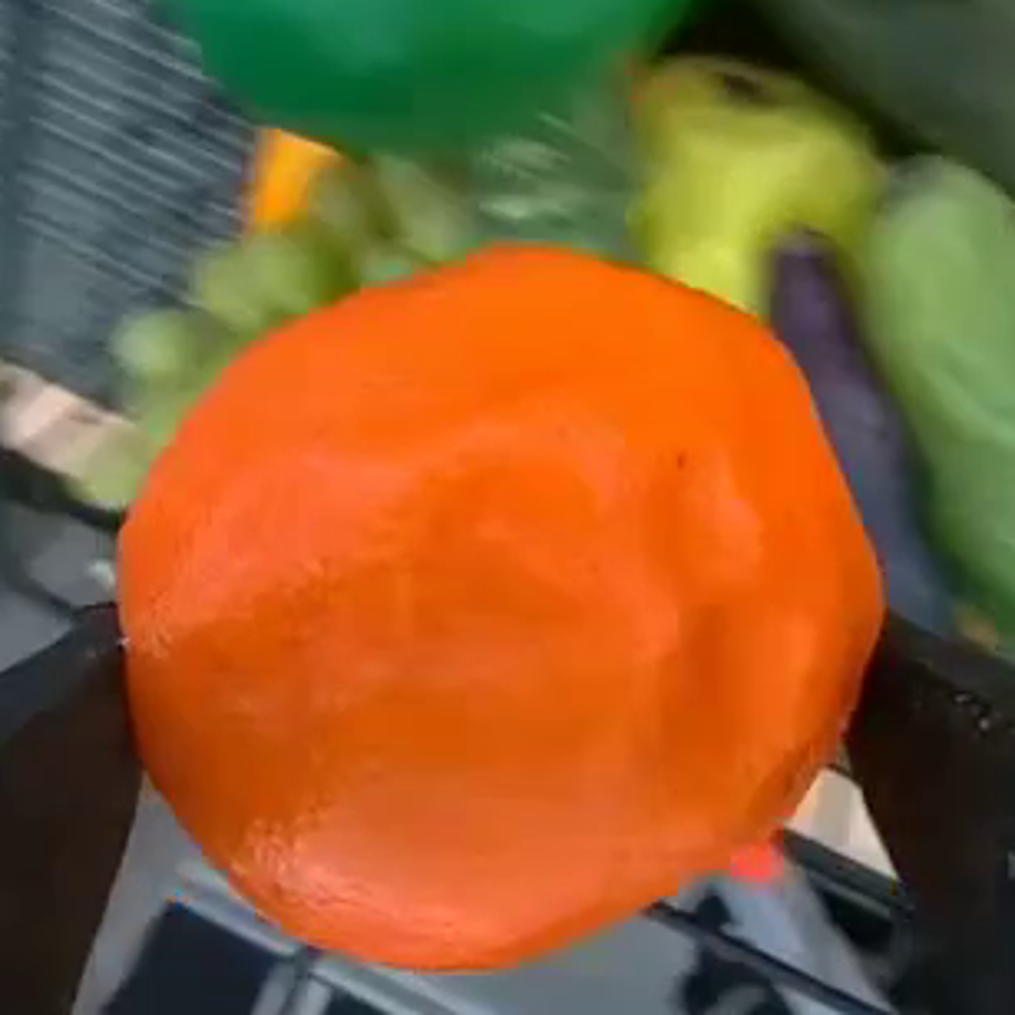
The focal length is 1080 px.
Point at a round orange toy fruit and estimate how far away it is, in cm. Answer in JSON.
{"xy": [504, 593], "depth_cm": 8.3}
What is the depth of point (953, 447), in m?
0.192
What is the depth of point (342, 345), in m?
0.092
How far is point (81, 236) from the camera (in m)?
0.351
